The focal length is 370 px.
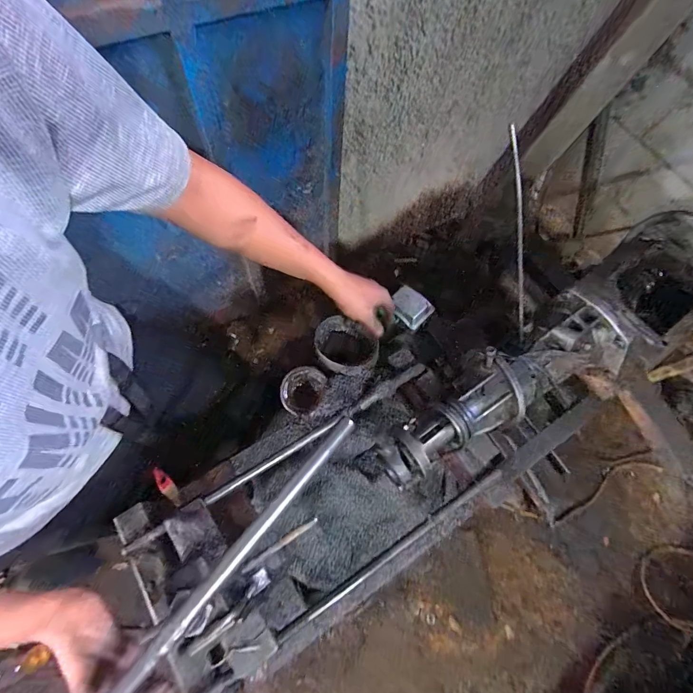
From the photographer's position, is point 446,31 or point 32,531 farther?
point 446,31

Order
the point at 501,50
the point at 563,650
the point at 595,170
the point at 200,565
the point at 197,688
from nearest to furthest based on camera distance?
the point at 200,565
the point at 197,688
the point at 501,50
the point at 563,650
the point at 595,170

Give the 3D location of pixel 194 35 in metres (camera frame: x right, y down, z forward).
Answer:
(-0.250, -0.510, 0.603)

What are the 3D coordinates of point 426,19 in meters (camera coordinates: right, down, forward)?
(0.173, -0.709, 0.798)

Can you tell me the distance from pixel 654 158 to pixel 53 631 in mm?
1811

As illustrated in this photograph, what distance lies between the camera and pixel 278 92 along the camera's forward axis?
0.81 metres

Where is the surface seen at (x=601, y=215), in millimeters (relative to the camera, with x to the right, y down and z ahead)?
(1012, -521, 1459)

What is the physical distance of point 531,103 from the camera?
1083 millimetres

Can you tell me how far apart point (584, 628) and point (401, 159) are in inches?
60.16

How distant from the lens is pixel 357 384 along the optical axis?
63.2 centimetres

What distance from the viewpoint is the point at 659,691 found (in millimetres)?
988

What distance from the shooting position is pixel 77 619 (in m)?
0.35

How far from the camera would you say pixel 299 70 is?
777 millimetres

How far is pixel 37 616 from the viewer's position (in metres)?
0.35

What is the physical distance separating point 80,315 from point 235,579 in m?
0.39

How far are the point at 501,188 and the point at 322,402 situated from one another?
47.22 inches

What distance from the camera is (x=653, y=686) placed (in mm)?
998

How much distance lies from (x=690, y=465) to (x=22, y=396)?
1851 mm

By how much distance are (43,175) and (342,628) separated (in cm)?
126.4

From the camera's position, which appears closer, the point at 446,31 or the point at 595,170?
the point at 446,31

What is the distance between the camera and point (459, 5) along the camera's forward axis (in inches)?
31.20

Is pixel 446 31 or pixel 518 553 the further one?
pixel 518 553

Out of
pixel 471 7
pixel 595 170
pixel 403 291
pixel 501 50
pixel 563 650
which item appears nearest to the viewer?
pixel 403 291
